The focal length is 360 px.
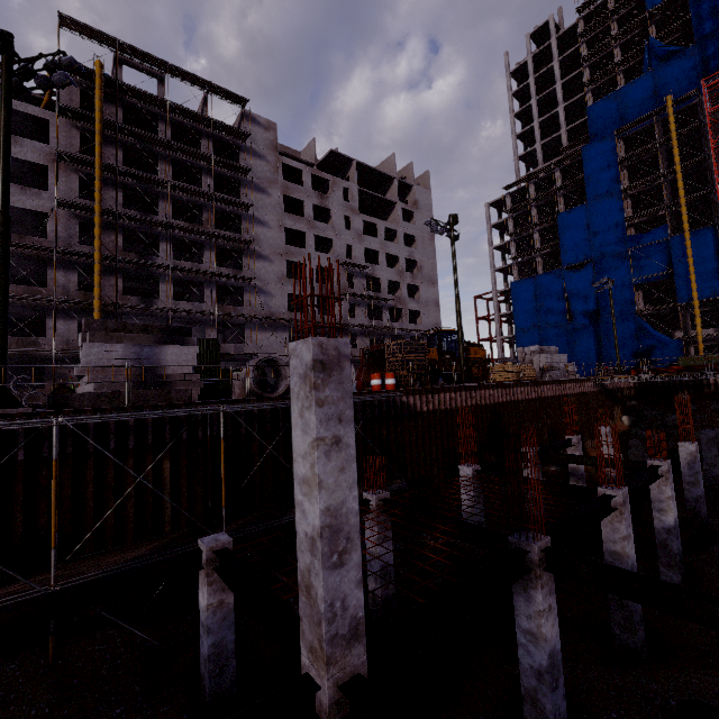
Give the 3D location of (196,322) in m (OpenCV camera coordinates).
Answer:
(-17.62, -3.94, 38.75)

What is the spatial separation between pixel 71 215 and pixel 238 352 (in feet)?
58.3

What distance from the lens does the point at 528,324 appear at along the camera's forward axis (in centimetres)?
5581

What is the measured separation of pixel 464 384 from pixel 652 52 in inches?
2293

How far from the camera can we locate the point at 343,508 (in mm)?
4520

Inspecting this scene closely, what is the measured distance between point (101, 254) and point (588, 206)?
57503 mm

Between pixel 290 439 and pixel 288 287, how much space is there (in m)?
30.4

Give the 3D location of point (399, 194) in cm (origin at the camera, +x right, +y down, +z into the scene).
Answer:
(670, -2764, 6038)

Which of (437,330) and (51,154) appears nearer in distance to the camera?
(437,330)

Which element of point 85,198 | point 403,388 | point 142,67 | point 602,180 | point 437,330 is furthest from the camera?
point 602,180

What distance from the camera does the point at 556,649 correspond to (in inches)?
288

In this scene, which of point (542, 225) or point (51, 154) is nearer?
point (51, 154)

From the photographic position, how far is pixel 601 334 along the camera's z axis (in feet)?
158

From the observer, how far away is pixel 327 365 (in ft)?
15.1

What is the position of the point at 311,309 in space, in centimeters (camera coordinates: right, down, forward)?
(-61, -64, 461)

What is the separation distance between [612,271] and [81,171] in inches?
2340

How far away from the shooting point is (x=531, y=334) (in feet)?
182

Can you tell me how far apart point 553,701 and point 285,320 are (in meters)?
37.4

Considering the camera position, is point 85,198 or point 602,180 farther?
point 602,180

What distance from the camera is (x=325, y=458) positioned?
14.5 feet

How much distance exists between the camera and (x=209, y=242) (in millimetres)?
36875

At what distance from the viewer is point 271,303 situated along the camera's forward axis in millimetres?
40438

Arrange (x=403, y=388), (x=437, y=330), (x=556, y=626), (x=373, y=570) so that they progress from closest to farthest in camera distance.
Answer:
(x=556, y=626) → (x=373, y=570) → (x=403, y=388) → (x=437, y=330)
